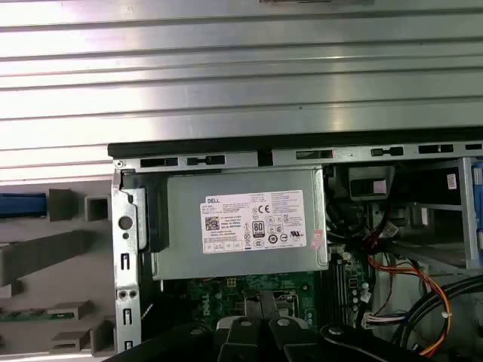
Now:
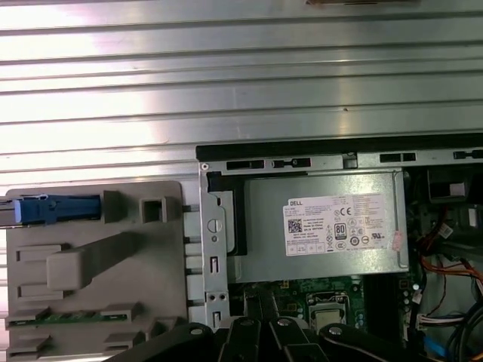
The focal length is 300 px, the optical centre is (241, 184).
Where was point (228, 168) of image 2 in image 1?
[142, 165]
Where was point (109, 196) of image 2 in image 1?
[56, 194]
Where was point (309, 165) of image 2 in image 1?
[223, 163]
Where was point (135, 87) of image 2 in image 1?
[88, 86]
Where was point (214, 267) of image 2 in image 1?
[125, 264]
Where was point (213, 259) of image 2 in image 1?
[125, 256]
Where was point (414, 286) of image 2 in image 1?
[364, 284]
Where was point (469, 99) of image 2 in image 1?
[423, 98]
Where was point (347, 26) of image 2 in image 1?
[301, 24]
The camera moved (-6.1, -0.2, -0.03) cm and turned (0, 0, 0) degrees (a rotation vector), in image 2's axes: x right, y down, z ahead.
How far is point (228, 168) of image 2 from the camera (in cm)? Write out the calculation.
Same point in image 1: (142, 165)
Lens distortion: small
Without the rotation = (142, 165) rotated by (0, 0, 0) degrees = (142, 165)
Disparity in x = 142 - 228 = -86 px
Pixels from centre = 142 - 241 = -99 px
Depth = (focal length * move right - pixels from centre * move ahead) / disparity = (300 * (-6.1) - (-99) * (-0.03)) / (-86) = (-1830 - 2.97) / (-86) = -1832.97 / (-86) = 21.3 cm
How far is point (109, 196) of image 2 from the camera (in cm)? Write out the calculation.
Same point in image 1: (56, 194)
Lens distortion: small
Without the rotation = (56, 194) rotated by (0, 0, 0) degrees = (56, 194)
Disparity in x = 56 - 109 = -53 px
Pixels from centre = 56 - 241 = -185 px
Depth = (focal length * move right - pixels from centre * move ahead) / disparity = (300 * (-6.1) - (-185) * (-0.03)) / (-53) = (-1830 - 5.55) / (-53) = -1835.55 / (-53) = 34.6 cm
